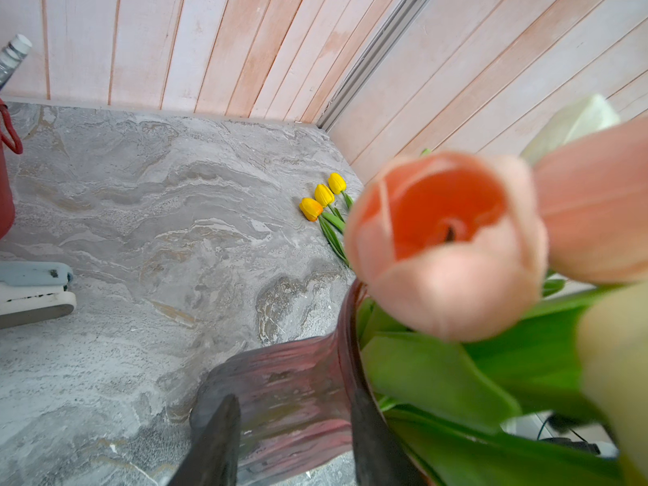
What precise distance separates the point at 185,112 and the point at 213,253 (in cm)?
26.1

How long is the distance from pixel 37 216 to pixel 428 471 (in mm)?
352

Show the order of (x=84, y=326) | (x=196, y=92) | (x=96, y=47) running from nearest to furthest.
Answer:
1. (x=84, y=326)
2. (x=96, y=47)
3. (x=196, y=92)

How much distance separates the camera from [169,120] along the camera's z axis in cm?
40.5

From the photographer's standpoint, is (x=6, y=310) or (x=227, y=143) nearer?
(x=6, y=310)

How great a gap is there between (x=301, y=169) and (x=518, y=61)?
0.46 m

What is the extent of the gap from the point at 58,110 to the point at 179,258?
0.727ft

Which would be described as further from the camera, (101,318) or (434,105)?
(434,105)

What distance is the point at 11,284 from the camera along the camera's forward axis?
0.592ft

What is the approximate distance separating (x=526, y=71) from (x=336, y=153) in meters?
0.40

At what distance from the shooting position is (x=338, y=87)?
0.71 meters

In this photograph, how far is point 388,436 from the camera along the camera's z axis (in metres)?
0.07

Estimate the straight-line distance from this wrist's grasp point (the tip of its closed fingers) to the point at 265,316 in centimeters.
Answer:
25.9

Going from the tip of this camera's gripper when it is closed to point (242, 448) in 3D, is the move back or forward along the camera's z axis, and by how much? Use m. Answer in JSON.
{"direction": "forward", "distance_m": 0.043}

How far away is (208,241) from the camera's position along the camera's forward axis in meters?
0.34

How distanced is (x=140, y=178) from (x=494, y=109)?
26.64 inches

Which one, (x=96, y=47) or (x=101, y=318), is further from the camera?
(x=96, y=47)

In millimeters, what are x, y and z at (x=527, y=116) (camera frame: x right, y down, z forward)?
(399, -235, 592)

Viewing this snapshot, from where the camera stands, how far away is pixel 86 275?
0.24 m

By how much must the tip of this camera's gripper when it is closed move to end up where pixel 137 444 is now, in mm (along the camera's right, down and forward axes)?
(-142, 101, 109)

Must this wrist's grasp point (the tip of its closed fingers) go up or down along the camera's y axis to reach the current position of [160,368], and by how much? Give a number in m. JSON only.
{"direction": "down", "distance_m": 0.058}

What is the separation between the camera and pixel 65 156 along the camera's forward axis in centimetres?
27.7

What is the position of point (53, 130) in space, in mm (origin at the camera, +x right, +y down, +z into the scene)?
(-309, -121, 283)

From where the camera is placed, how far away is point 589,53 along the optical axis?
1.740 ft

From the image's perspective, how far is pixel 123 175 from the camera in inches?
12.19

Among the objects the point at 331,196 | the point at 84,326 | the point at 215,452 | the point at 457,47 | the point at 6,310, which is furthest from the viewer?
the point at 457,47

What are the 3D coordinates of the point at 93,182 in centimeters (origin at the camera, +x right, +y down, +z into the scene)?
(-26.1, -6.5, 28.3)
